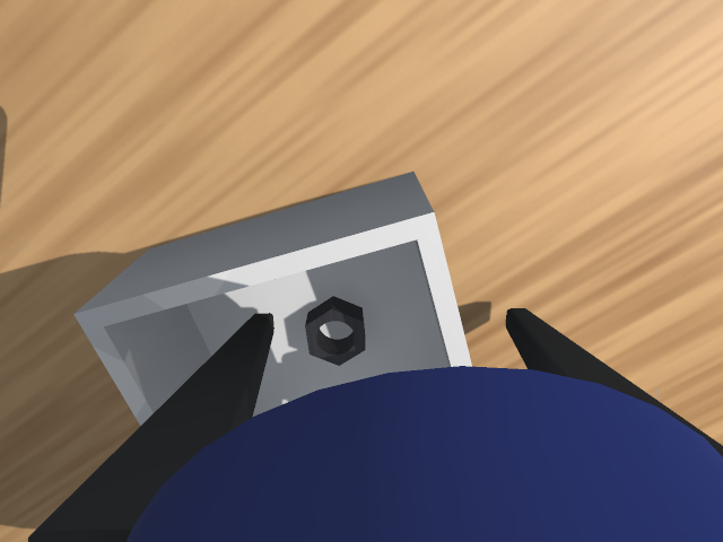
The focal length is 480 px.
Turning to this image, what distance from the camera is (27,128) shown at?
0.124m

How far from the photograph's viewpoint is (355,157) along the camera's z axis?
5.02 inches

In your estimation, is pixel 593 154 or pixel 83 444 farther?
pixel 83 444

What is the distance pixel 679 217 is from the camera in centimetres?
13.4

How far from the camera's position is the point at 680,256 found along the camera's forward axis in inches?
5.46

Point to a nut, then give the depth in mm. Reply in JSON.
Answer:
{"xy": [336, 346], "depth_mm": 142}

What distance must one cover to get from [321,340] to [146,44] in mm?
88

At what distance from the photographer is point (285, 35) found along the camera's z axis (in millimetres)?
116

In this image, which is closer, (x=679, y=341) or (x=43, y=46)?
(x=43, y=46)

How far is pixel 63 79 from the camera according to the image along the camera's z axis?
0.120 metres

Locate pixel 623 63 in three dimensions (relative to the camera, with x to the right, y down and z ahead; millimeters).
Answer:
(64, -51, 119)

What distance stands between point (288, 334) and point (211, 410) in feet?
0.179

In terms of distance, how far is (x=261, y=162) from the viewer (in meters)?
0.128

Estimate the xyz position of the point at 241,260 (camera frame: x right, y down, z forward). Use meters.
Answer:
(-0.025, -0.002, 0.101)

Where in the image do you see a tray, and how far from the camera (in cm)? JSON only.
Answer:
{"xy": [276, 252], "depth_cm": 9.9}

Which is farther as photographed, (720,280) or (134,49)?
(720,280)

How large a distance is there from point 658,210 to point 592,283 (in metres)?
0.026

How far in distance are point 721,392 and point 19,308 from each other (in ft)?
0.726

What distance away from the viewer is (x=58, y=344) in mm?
150
